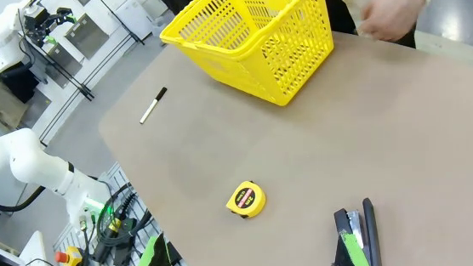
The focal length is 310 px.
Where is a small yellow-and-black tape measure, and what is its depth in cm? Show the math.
Position in the image: (246, 200)
Opposite edges: (239, 214), (258, 185)
Size in the image = √((258 - 239)² + (214 - 185)²) = 35 px
Actual size ≈ 5.9 cm
Distance from the camera = focal length × actual size / size in the image = 310 × 5.9 / 35 = 52.3 cm
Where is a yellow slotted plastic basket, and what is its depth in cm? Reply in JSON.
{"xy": [299, 36], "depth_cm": 54.1}
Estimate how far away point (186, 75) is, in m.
0.914
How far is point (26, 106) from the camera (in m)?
3.600
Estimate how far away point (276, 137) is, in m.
0.592
